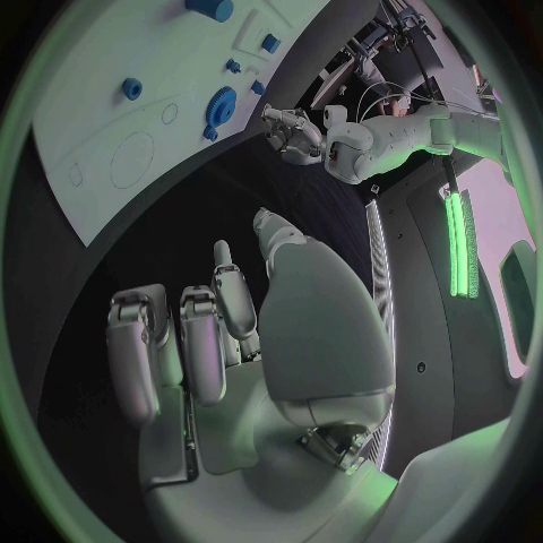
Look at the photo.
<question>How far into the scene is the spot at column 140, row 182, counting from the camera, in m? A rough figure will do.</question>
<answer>0.16 m</answer>
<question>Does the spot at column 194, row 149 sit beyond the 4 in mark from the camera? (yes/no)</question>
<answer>Yes</answer>
